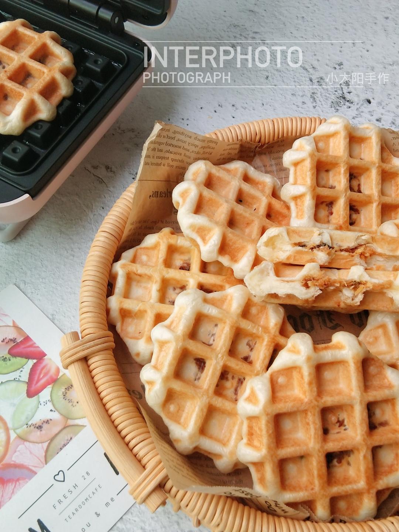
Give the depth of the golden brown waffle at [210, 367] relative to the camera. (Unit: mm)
389 mm

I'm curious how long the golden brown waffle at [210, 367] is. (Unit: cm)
9.3 cm

